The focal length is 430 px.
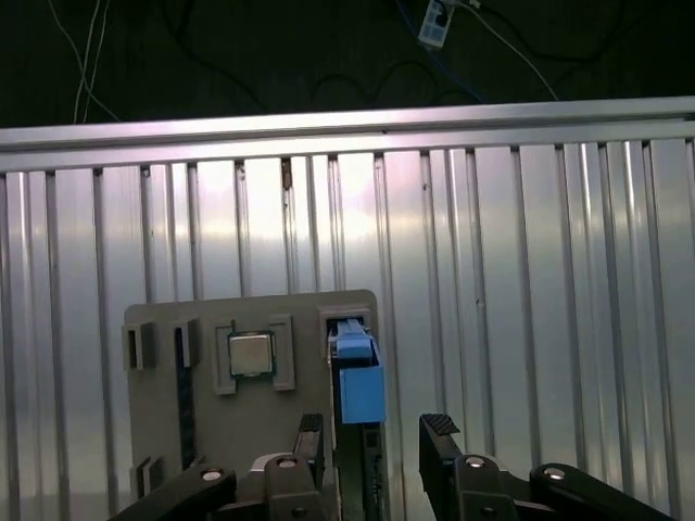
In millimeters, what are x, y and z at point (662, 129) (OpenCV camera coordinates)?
(282, -122, 378)

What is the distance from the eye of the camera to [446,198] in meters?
0.37

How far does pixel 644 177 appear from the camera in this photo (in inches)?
14.92

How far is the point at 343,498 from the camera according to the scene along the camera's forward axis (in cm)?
20.7

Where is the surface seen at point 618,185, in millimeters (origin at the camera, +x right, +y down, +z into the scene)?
(241, -73, 377)

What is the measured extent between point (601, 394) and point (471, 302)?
139 millimetres

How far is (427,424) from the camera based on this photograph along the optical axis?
146 mm

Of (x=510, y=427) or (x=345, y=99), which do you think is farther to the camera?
(x=345, y=99)

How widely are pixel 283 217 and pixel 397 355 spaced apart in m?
0.15

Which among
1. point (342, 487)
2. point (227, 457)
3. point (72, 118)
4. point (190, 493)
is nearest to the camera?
point (190, 493)

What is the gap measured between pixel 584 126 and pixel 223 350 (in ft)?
1.20

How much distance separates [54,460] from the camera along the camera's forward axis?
1.156ft

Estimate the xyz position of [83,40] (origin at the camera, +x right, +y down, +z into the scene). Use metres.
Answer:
(-0.745, -0.642, 1.205)

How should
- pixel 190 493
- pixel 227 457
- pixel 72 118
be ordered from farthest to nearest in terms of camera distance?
pixel 72 118, pixel 227 457, pixel 190 493

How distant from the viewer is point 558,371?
1.213 ft

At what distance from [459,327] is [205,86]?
3.674 feet

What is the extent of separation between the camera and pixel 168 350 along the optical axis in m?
0.35

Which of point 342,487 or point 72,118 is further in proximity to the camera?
point 72,118

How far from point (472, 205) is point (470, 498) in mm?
309

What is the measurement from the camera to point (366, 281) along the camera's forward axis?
0.37m

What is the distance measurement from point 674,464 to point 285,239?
1.277ft

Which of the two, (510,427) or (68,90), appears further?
(68,90)

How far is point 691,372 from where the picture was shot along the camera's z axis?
372 millimetres
